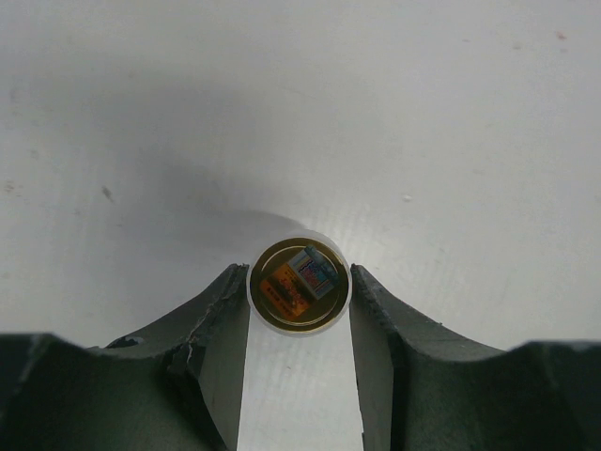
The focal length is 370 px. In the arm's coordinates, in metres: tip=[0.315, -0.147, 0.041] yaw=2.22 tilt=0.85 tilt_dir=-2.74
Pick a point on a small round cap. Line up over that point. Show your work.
Small round cap: at (299, 285)
Where the gripper would land: (301, 273)
Offset right in the picture ≈ -0.004 m
Offset up in the picture ≈ -0.002 m
Picture right, in the arm's axes = (cos(yaw), sin(yaw)) = (cos(2.22), sin(2.22)) = (-0.605, 0.797)
Picture up, in the arm's axes = (-sin(yaw), cos(yaw)) = (-0.797, -0.605)
Move = offset right × picture right + offset up × picture up = -0.004 × (-0.605, 0.797) + (-0.002) × (-0.797, -0.605) = (0.004, -0.002) m
Target = tip + move = (0.315, -0.147) + (0.004, -0.002) = (0.319, -0.149) m
Distance to move = √(0.004² + (-0.002)²) = 0.004 m
Lined up already (within 0.02 m)? 0.004 < 0.02, so yes
